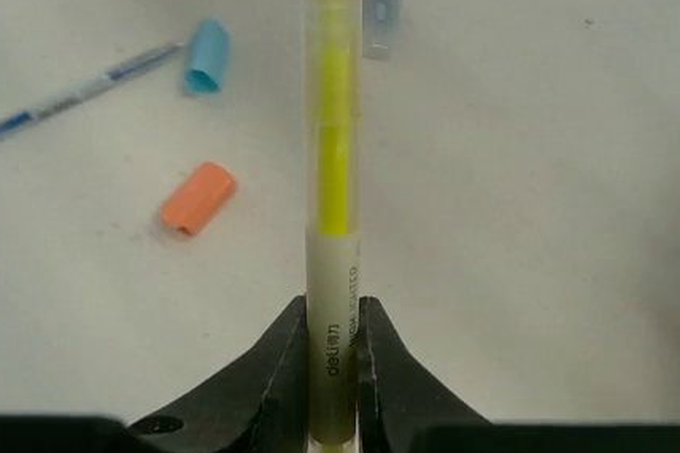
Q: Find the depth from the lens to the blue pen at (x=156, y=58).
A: The depth is 14.9 inches.
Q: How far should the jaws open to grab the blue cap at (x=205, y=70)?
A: My estimate is 0.9 inches.
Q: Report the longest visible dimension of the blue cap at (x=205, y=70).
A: It comes to about 1.8 inches.
